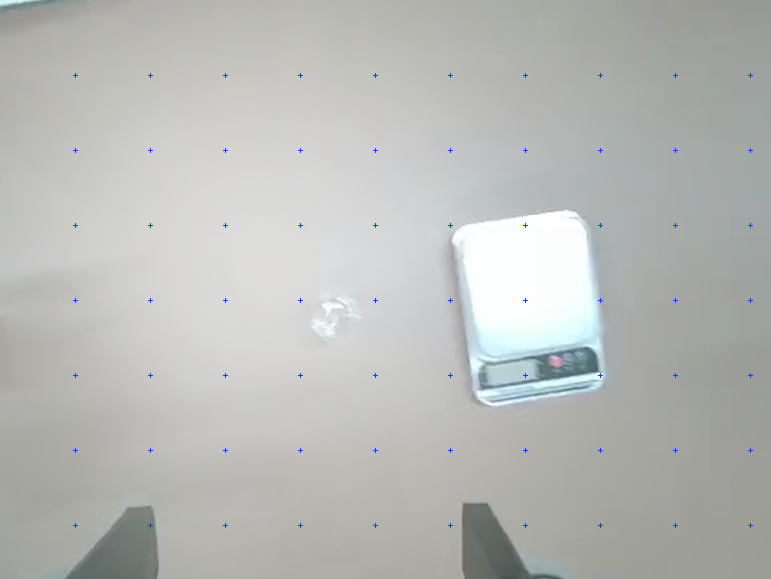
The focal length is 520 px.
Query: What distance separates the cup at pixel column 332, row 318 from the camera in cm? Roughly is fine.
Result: 60 cm
